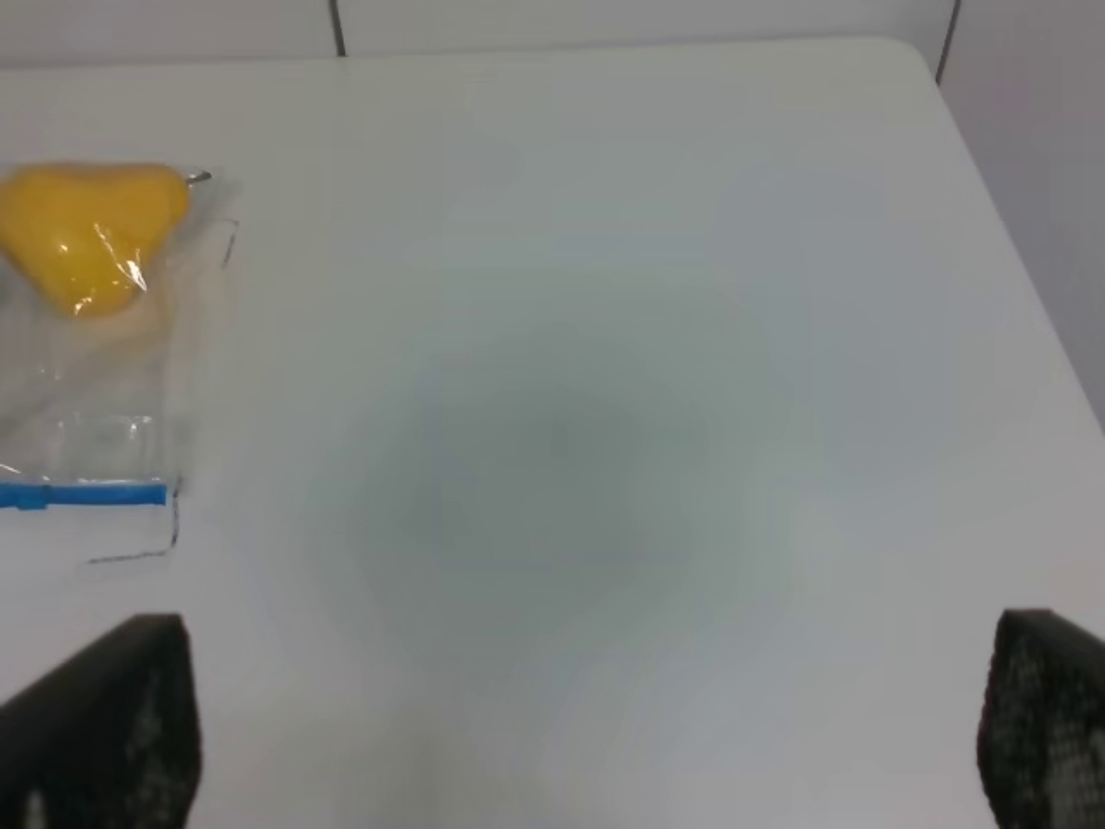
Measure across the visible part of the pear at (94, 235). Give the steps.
Physical size ≈ 7.9 cm
Edges: (94, 164), (94, 316)
Apparent size = 316 - 164 = 152 px
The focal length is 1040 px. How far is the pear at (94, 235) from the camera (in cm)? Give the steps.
Distance from the camera = focal length * physical size / apparent size = 1040 * 7.9 / 152 = 54.1 cm
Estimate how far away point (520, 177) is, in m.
0.62
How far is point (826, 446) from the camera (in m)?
0.48
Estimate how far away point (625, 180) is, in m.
0.62
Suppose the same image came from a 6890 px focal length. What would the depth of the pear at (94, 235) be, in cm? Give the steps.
Distance from the camera = focal length * physical size / apparent size = 6890 * 7.9 / 152 = 358.1 cm
